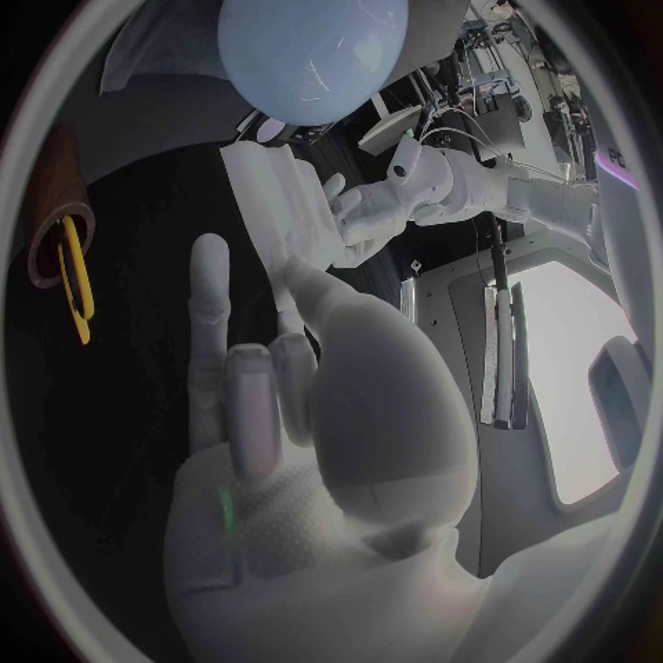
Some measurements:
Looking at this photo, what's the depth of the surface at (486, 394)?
approximately 38.8 centimetres
